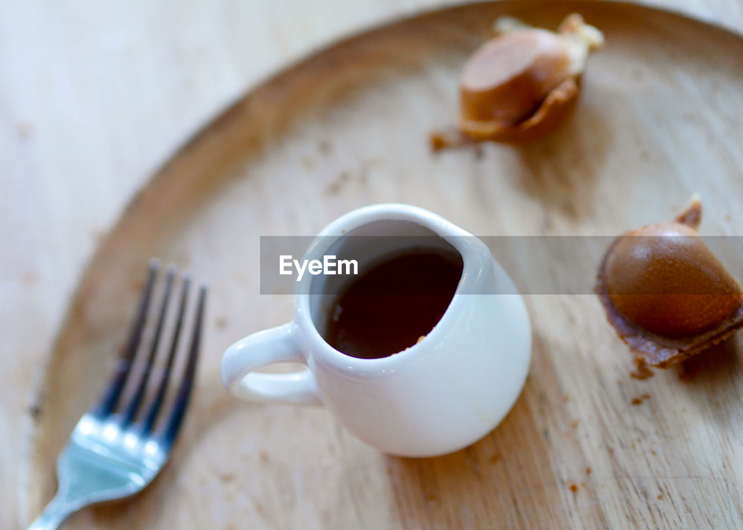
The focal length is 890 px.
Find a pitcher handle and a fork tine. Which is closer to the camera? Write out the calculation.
Pitcher handle: at (264, 357), depth ≈ 17.0 cm
Fork tine: at (151, 352), depth ≈ 21.2 cm
Depths: 17.0 < 21.2
Closer to the camera: pitcher handle
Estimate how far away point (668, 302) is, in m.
0.180
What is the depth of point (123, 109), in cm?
27.1
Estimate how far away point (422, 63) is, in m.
0.239
